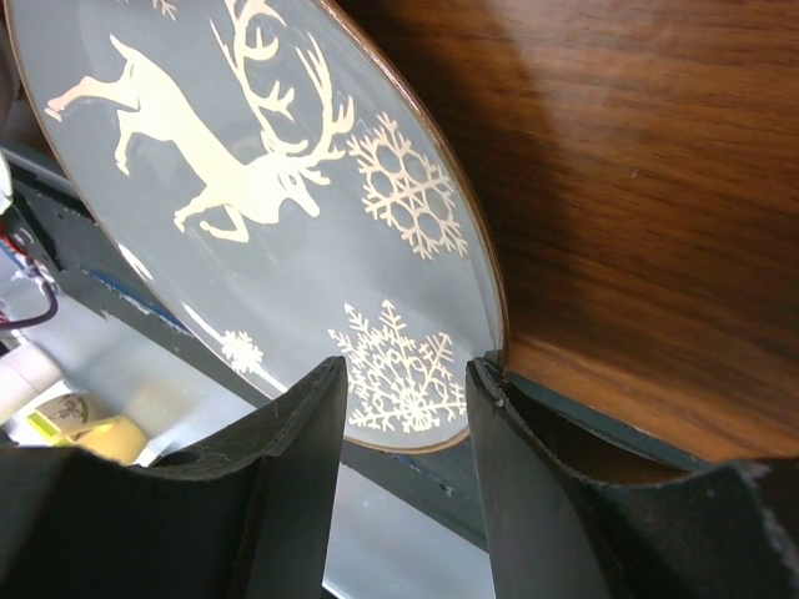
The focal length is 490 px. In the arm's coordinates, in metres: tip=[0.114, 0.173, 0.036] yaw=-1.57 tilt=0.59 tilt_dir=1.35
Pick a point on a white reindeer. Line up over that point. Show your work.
White reindeer: at (251, 190)
Going straight down, the gripper lands at: (435, 329)
Gap right in the image ≈ -0.084 m
Gap up in the image ≈ 0.023 m
Image right, in the arm's axes = (cos(yaw), sin(yaw)) = (cos(-1.57), sin(-1.57)) = (0.001, -1.000)
Image up, in the arm's axes = (-sin(yaw), cos(yaw)) = (1.000, 0.001)
Move = gap right × image right + gap up × image up = -0.084 × (0.001, -1.000) + 0.023 × (1.000, 0.001) = (0.023, 0.084) m
Goal = tip + move = (0.114, 0.173) + (0.023, 0.084) = (0.137, 0.257) m
Distance to move = √(0.023² + 0.084²) = 0.087 m
Already lined up (within 0.02 m)? 0.087 ≥ 0.02, so no
